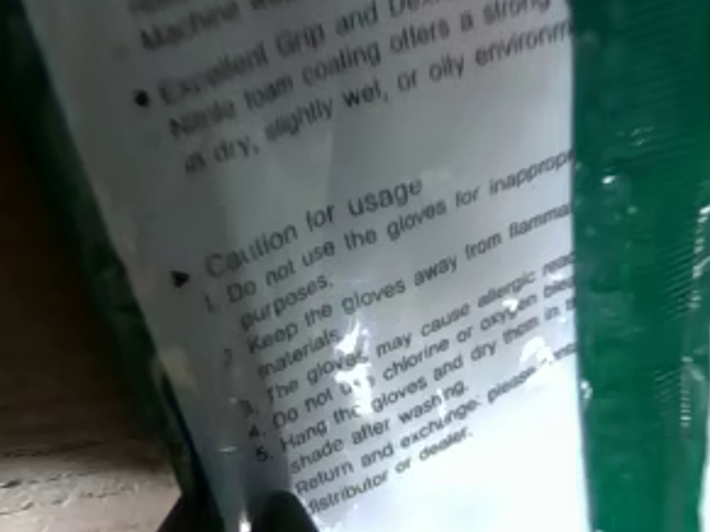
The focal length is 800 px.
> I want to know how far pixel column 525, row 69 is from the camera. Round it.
9cm
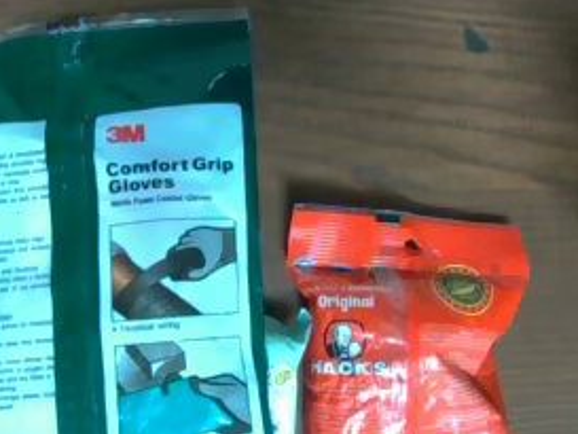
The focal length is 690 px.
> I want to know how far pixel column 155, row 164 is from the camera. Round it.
28cm
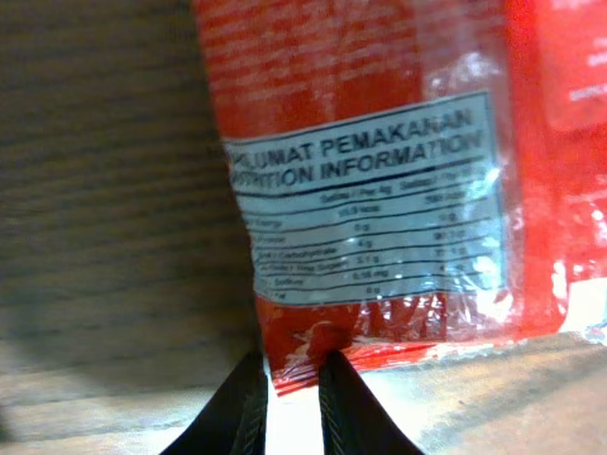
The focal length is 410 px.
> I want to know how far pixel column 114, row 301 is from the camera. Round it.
9cm
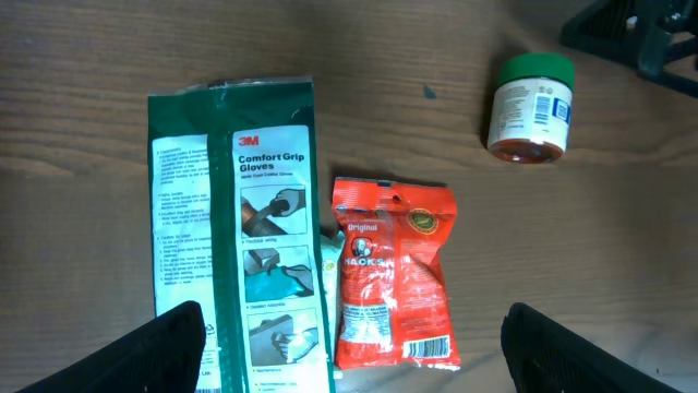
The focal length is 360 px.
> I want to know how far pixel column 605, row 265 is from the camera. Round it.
38cm
